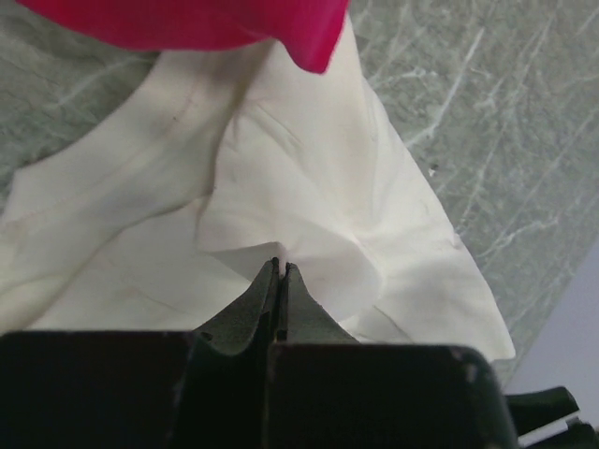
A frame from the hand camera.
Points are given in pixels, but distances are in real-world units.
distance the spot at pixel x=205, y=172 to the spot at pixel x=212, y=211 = 2.4cm.
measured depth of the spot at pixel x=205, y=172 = 21.7cm.
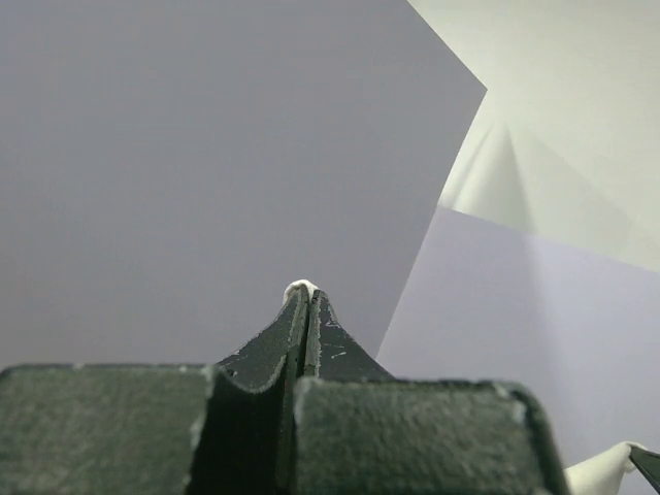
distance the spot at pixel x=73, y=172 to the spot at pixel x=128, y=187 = 7.2cm.
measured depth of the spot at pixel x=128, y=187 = 60.0cm.
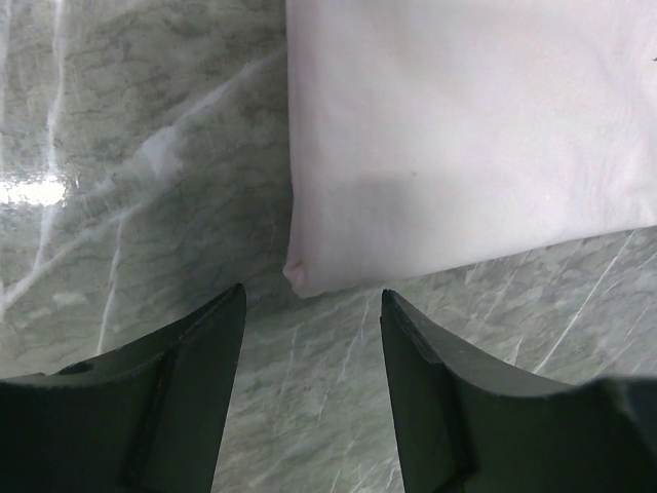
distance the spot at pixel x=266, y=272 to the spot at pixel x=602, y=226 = 15.3cm.
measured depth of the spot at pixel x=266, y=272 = 15.3cm.
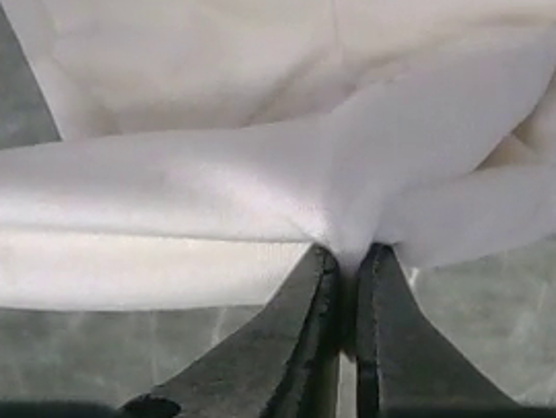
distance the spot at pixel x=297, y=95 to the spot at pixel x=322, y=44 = 2.3cm.
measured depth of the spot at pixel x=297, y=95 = 31.5cm.
